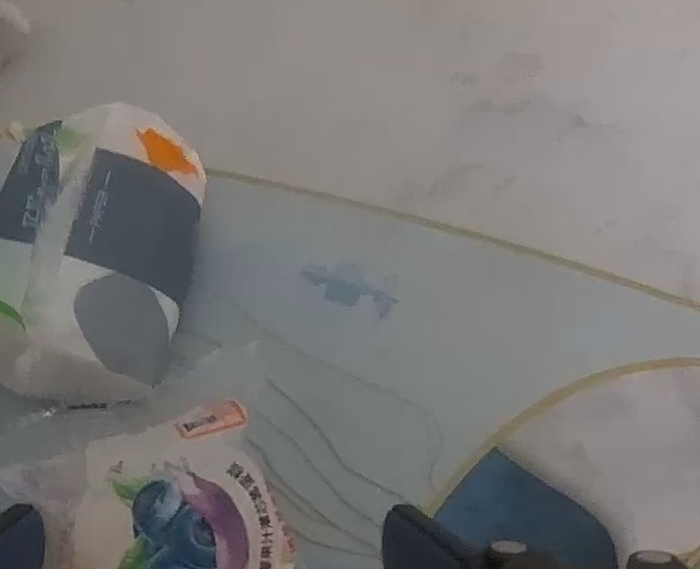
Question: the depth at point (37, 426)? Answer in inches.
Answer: 8.1 in.

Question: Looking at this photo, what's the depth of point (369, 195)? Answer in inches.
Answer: 10.7 in.

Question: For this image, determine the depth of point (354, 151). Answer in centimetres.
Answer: 28.8 cm.

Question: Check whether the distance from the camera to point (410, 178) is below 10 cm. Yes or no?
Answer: No.

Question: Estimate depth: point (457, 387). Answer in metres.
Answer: 0.220 m.

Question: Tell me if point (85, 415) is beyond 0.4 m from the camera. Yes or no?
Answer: No.

